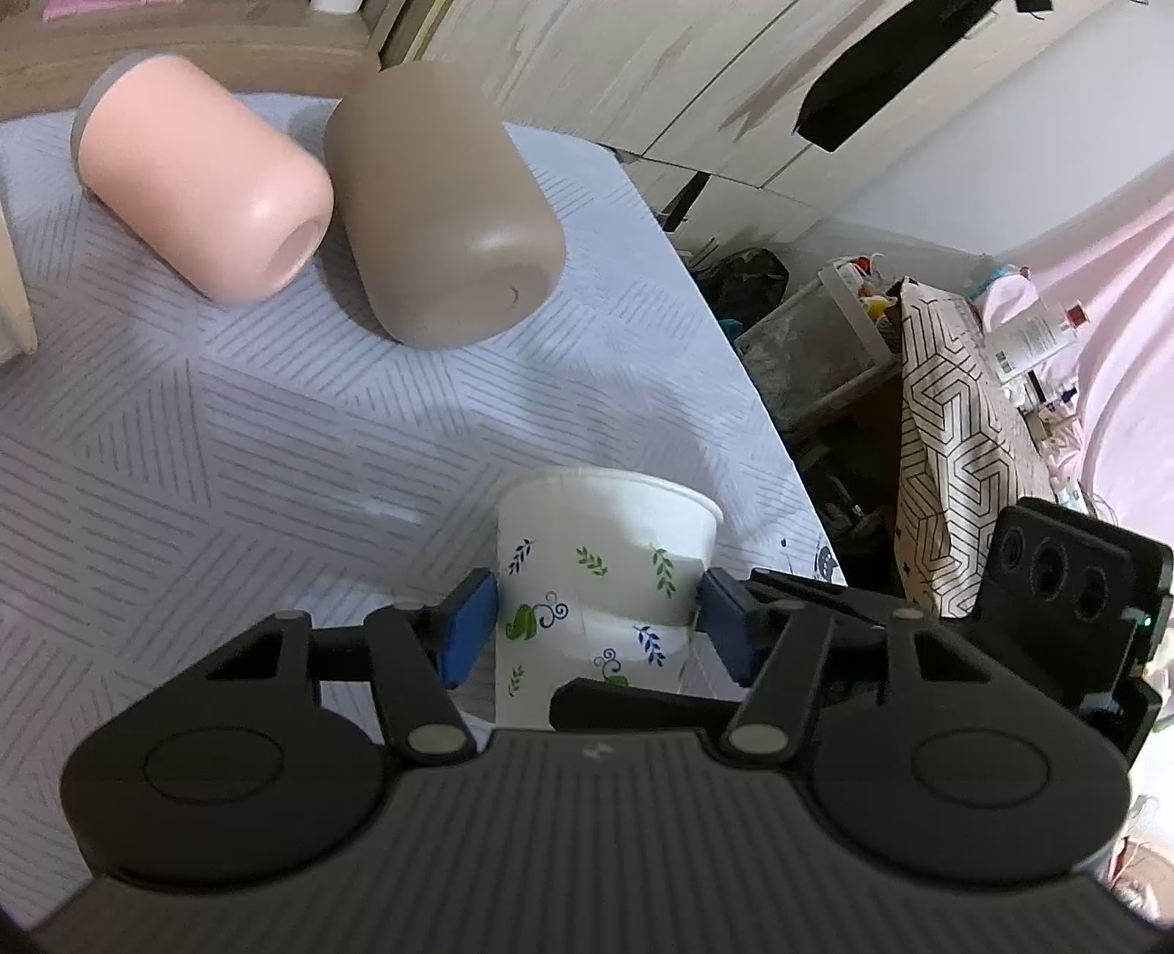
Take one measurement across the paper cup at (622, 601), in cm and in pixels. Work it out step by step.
True size ≈ 5.2 cm
Opposite edges: (499, 594), (695, 606)
Size in pixels = √((695 - 499)² + (606 - 594)²) = 196 px
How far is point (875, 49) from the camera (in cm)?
49.8
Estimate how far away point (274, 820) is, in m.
0.04
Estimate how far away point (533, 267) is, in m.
0.18
